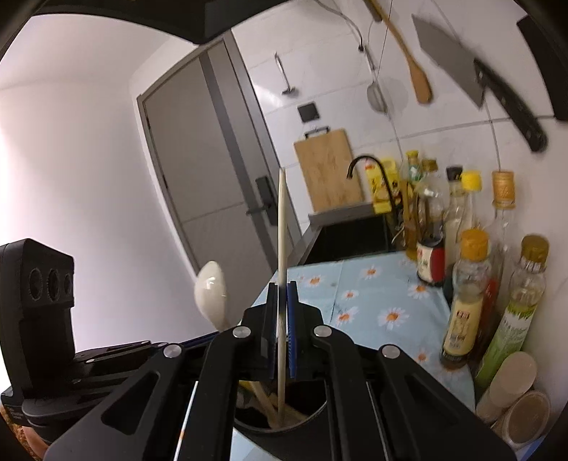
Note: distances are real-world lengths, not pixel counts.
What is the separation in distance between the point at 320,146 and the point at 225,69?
2.413 feet

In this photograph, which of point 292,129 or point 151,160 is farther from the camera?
point 151,160

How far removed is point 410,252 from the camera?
511 mm

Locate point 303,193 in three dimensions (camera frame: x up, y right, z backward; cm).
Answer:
(18.7, 10.1, -111.3)

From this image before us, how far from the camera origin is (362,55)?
74.4 cm

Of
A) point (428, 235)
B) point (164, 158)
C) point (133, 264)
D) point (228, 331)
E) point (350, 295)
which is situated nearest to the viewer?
point (228, 331)

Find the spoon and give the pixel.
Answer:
[210,290]

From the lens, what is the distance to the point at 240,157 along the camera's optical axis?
1.169 meters

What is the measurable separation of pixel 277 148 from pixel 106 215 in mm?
1129

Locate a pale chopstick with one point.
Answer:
(281, 219)

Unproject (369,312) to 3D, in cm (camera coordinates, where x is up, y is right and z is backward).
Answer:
(-16.3, 17.0, -39.4)

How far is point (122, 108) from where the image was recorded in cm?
114.4

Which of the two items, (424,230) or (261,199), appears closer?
(424,230)

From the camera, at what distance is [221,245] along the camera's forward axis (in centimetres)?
143.5

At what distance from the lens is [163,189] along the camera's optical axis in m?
1.416

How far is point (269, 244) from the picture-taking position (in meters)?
1.309

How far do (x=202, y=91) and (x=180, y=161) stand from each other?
0.485 metres

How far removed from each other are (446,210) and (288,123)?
88.8 cm

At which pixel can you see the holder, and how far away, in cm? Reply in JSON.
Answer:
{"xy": [314, 418], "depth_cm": 10.5}

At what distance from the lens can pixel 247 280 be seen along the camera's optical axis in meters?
1.472
